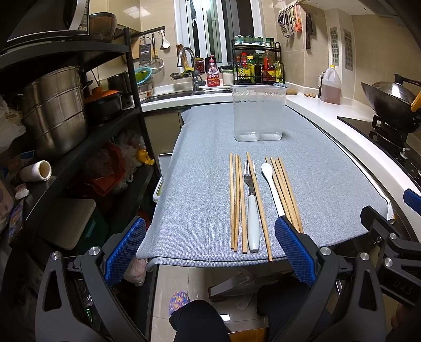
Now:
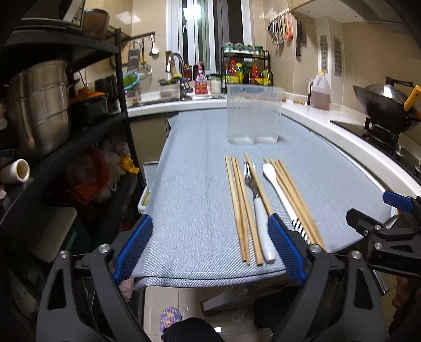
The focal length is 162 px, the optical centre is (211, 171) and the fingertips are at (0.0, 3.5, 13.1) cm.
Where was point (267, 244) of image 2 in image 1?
[254, 236]
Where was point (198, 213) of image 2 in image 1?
[200, 207]
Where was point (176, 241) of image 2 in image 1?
[180, 230]
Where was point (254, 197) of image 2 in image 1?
[249, 195]
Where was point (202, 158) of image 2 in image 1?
[209, 155]
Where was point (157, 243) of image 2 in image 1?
[165, 230]
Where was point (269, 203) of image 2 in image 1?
[261, 201]
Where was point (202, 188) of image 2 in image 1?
[206, 184]
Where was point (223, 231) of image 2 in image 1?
[219, 222]
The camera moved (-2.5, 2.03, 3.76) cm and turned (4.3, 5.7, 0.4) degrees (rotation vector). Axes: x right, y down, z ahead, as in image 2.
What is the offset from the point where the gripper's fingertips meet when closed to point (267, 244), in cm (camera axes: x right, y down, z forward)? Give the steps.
In image 1: (254, 236)
Lens distortion: too large to triangulate
Depth by eye ≈ 15.8 cm
Right of the camera ≈ 6.2 cm
Down from the camera ≈ 8.0 cm
From the fingertips = (right, down, depth) - fingertips = (6.2, 8.0, 15.8) - (0.0, 3.5, 13.1) = (6.2, 4.5, 2.7) cm
Is that point where the fingertips would close? no
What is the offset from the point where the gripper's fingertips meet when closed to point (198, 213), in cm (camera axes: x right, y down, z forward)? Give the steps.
In image 1: (200, 207)
Lens distortion: small
With the camera's turn undone = (200, 207) rotated by (-4.3, -5.7, -0.4) degrees = (184, 221)
Parallax in x = 184 - 198 = -14 px
Pixels from centre = 184 - 211 = -27 px
Depth = (focal length × move right - pixels from centre × move ahead) / parallax = (162 × (-2.5) - (-27) × 3.76) / (-14) = (-405 - (-101.52)) / (-14) = -303.48 / (-14) = 21.7 cm
Right of the camera ≈ -1.7 cm
Down from the camera ≈ 5.8 cm
From the fingertips = (right, down, depth) - fingertips = (-1.7, 5.8, 21.7) - (0.0, 3.5, 13.1) = (-1.7, 2.3, 8.6) cm
Is that point where the fingertips would close? no
